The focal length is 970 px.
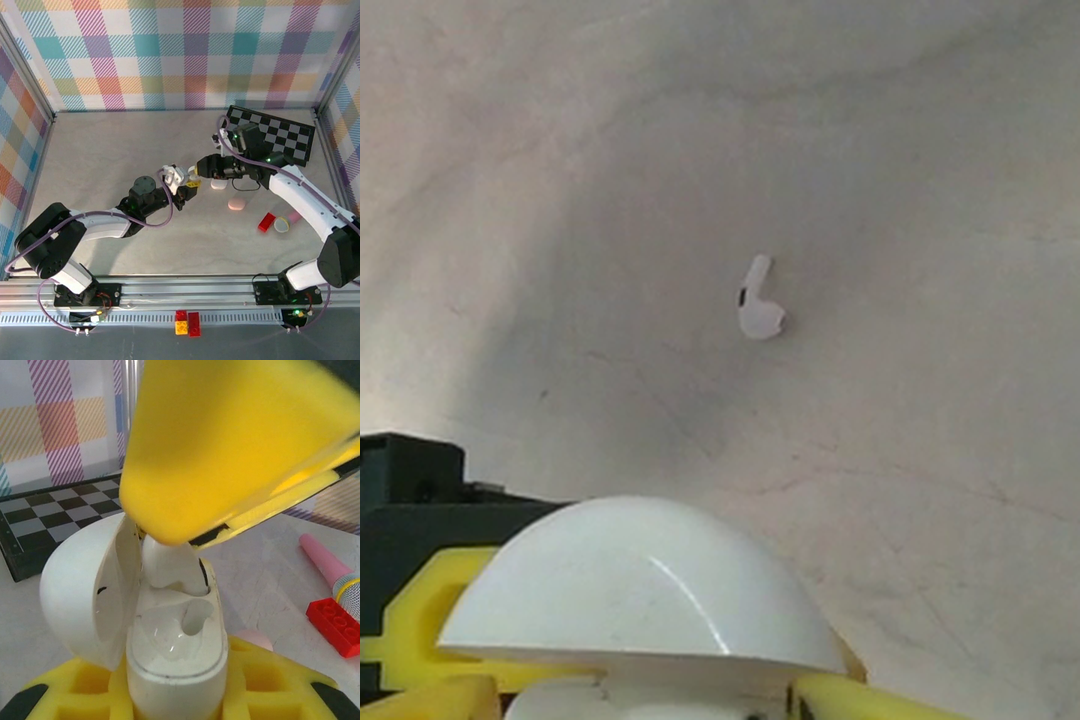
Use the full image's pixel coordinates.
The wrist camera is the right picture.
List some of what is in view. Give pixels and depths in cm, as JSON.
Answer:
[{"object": "table", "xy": [835, 18], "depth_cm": 36.9}]

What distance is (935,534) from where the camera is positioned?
311 millimetres

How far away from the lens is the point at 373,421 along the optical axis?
0.521m

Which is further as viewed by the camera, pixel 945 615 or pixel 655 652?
pixel 945 615

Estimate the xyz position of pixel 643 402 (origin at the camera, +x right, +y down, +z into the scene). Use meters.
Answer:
(-0.032, 0.017, 0.398)

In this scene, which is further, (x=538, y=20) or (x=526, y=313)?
(x=538, y=20)

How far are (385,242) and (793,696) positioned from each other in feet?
1.655

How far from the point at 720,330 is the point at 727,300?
0.039ft

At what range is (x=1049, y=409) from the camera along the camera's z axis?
29.7cm

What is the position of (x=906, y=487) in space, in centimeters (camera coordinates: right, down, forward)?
(6.0, 4.1, 32.0)

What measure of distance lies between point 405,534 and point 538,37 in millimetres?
400

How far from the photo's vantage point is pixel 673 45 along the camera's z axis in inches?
16.59

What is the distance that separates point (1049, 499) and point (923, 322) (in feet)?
0.228

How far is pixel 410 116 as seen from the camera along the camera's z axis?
0.547 meters

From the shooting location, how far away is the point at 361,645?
0.428 ft

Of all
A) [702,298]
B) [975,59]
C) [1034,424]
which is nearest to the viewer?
[1034,424]

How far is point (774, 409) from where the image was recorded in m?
0.357

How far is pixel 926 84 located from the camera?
1.117ft
